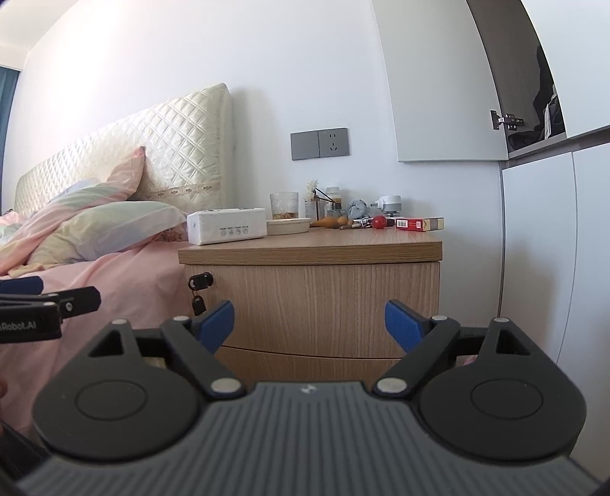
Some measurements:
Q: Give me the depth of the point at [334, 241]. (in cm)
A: About 39.9 centimeters.
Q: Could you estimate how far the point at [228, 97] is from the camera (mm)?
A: It's roughly 809 millimeters from the lens.
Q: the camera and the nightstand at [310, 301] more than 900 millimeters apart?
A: no
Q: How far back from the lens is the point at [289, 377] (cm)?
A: 41.3 centimeters from the camera.
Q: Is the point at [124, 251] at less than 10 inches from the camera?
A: no
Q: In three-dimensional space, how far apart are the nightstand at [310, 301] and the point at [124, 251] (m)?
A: Approximately 0.405 meters.
